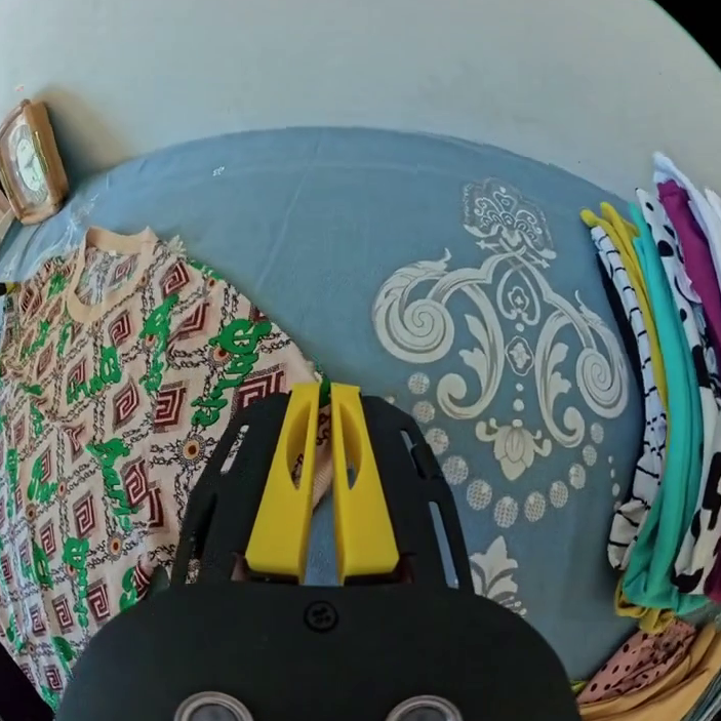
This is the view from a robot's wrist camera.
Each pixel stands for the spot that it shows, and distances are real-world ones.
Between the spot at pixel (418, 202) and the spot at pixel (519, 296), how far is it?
16.5 cm
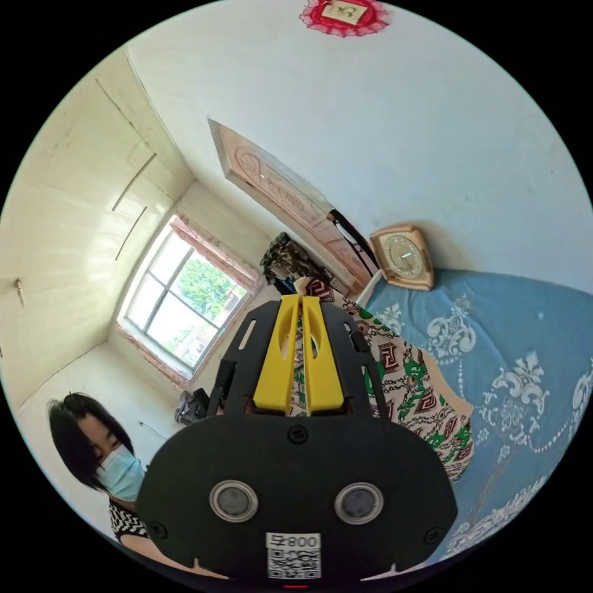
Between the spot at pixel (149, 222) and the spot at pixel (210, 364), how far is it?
329.0 cm
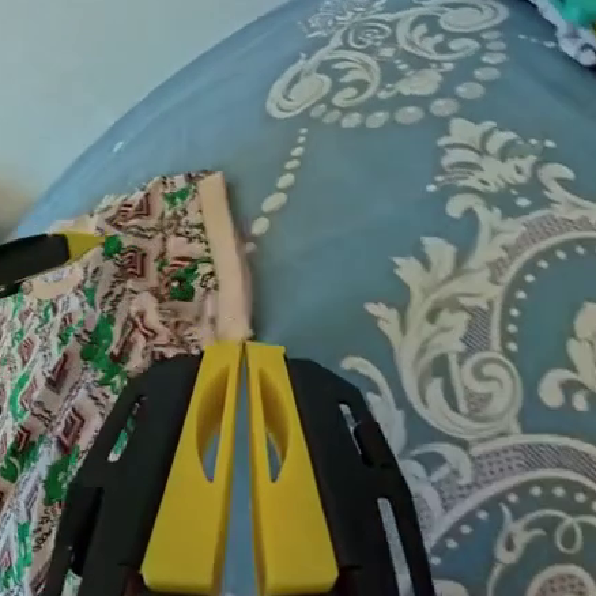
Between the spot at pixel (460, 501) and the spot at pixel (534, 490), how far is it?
3.3 cm
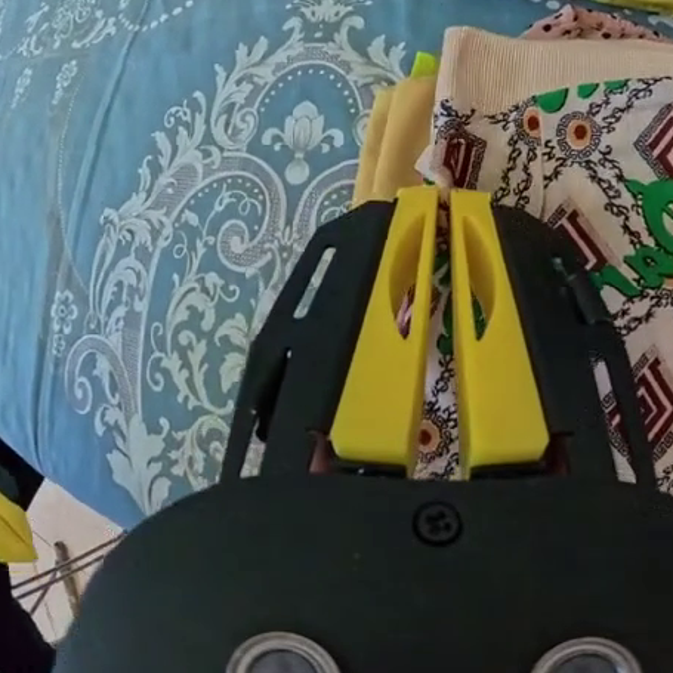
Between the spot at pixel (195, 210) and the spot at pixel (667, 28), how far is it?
44.6 cm
